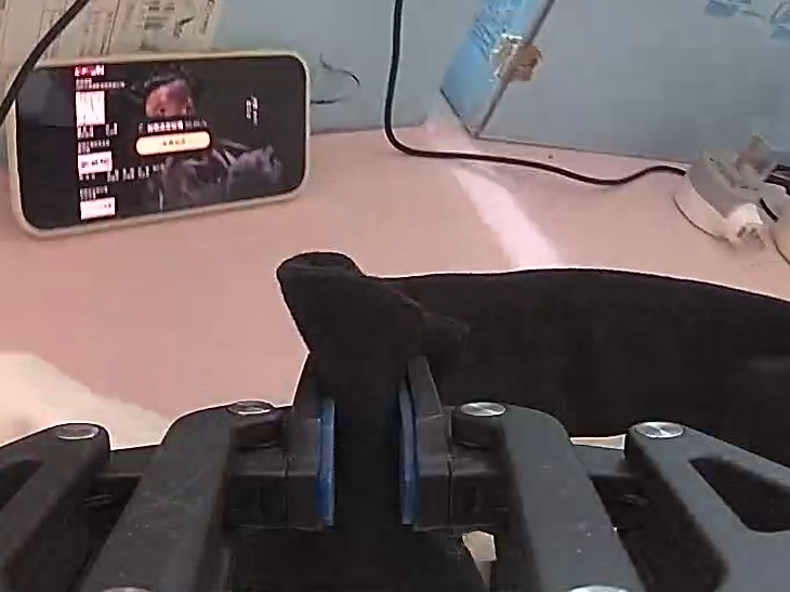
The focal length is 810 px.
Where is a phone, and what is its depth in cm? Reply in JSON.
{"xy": [147, 134], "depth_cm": 34.7}
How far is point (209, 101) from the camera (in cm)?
36.5
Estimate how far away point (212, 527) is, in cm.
7.2
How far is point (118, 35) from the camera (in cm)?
33.5
